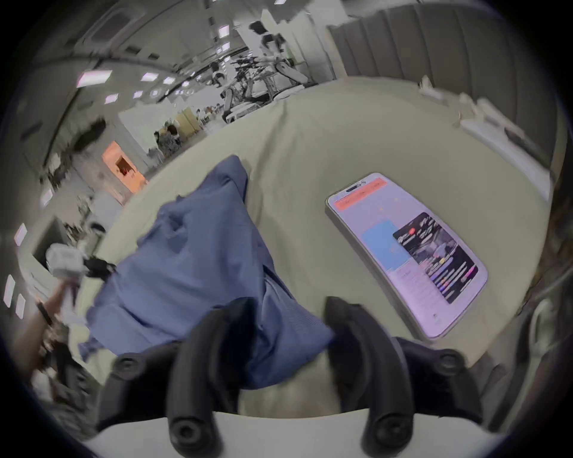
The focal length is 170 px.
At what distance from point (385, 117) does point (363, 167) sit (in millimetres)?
178

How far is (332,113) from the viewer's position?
325mm

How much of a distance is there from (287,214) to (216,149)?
1.500 feet

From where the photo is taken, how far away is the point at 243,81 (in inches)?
133.21

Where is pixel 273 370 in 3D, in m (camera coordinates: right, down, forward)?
(-0.010, 0.111, 0.104)

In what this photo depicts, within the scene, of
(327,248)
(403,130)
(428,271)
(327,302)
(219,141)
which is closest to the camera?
(428,271)

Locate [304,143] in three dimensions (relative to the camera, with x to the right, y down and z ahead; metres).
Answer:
(0.030, -0.146, 0.266)

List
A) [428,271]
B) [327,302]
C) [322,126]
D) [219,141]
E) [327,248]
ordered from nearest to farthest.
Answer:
1. [428,271]
2. [327,302]
3. [327,248]
4. [322,126]
5. [219,141]

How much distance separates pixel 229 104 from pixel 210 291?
13.270ft

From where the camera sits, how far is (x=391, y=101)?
28.0 centimetres

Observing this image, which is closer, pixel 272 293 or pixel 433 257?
pixel 433 257

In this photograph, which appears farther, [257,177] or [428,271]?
[257,177]

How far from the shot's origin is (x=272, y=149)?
0.972ft

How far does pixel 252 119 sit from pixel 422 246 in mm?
736

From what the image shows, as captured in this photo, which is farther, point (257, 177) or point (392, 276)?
point (257, 177)

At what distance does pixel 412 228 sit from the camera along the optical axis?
0.341 feet

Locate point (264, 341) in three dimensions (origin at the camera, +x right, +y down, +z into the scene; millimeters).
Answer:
(-18, 89, 116)

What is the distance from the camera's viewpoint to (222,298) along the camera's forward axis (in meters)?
0.160

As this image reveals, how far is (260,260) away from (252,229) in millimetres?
41

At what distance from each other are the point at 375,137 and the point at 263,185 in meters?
0.180

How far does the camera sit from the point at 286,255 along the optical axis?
5.73 inches

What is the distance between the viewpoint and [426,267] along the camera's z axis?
8.4 centimetres

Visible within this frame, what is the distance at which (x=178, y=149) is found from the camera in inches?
217.61
